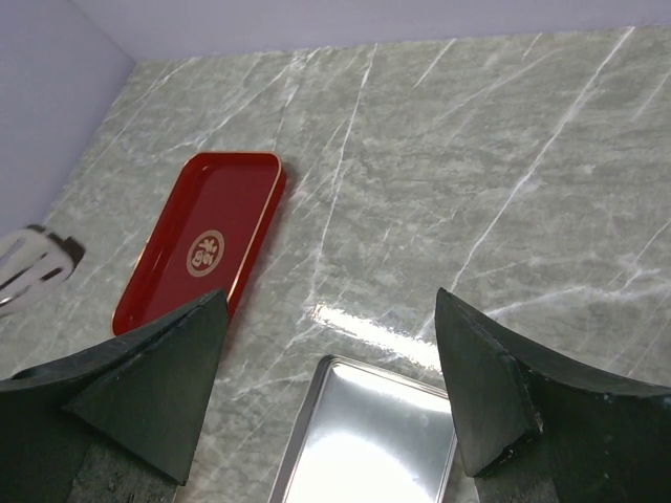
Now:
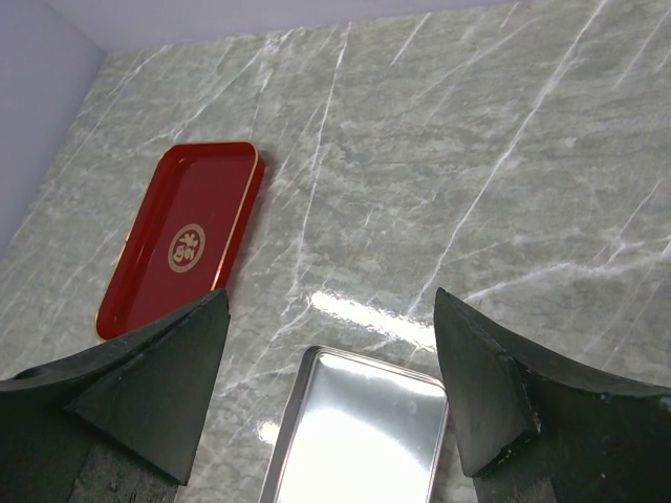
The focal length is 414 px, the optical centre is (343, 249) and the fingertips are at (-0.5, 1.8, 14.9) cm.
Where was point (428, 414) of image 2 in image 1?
[440, 427]
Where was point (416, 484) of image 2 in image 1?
[425, 497]
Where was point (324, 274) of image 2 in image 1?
[341, 285]
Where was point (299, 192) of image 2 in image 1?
[319, 204]
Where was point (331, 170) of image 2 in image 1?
[352, 184]
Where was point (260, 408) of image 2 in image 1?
[271, 414]
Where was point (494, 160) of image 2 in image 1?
[513, 183]
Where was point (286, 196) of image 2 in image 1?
[307, 208]
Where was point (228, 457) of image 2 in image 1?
[236, 461]
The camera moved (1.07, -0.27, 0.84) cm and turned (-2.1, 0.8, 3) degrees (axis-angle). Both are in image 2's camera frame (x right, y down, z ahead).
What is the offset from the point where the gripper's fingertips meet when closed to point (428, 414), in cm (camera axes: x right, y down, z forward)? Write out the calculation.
Same point in image 1: (440, 427)
Lens distortion: small
Without the rotation = (440, 427) rotated by (2.1, -0.8, -3) degrees = (441, 404)
Shift in x = 441 - 428 = 13 px
Pixels from centre = 441 - 343 = 98 px
Depth = (focal length * move right - pixels from centre * move ahead) / shift = (414 * 1.07 - 98 * 0.84) / 13 = (442.98 - 82.32) / 13 = 360.66 / 13 = 27.7 cm
Right of the camera: about 5.8 cm
Down from the camera: about 11.2 cm
Offset = (right, down, depth) - fingertips = (5.8, 11.2, 27.7) - (-0.5, 1.8, 14.9) = (6.3, 9.4, 12.8) cm
Between the fingers? no
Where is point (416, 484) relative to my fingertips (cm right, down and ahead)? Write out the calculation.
Same point in image 1: (425, 497)
Lens distortion: small
Without the rotation = (425, 497) rotated by (2.1, -0.8, -3) degrees = (430, 472)
Shift in x = 430 - 416 = 14 px
Pixels from centre = 430 - 343 = 87 px
Depth = (focal length * move right - pixels from centre * move ahead) / shift = (414 * 1.07 - 87 * 0.84) / 14 = (442.98 - 73.08) / 14 = 369.9 / 14 = 26.4 cm
Right of the camera: about 4.7 cm
Down from the camera: about 15.2 cm
Offset = (right, down, depth) - fingertips = (4.7, 15.2, 26.4) - (-0.5, 1.8, 14.9) = (5.2, 13.4, 11.5) cm
Between the fingers? no
